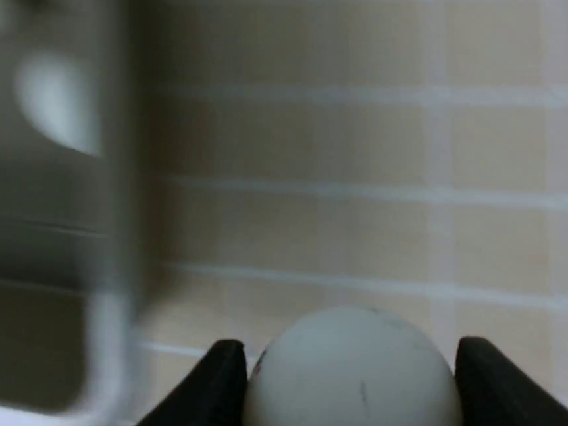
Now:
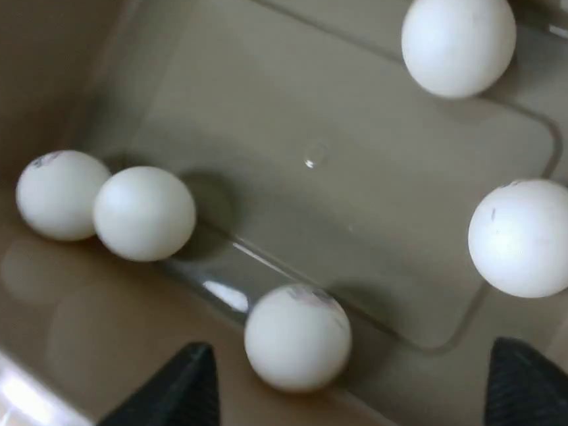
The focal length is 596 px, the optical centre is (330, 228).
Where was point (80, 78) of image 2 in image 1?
out of view
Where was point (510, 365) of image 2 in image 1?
on the gripper
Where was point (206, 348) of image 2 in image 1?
on the gripper
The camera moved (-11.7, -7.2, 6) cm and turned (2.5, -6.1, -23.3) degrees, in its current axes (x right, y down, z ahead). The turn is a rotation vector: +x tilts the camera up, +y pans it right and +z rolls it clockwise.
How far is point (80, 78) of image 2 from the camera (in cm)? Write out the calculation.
In image 1: out of view, so can't triangulate
Estimated depth: about 27.0 cm
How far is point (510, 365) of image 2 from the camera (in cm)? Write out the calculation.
In image 1: it moves with the camera, so can't triangulate
Estimated depth: about 10.2 cm
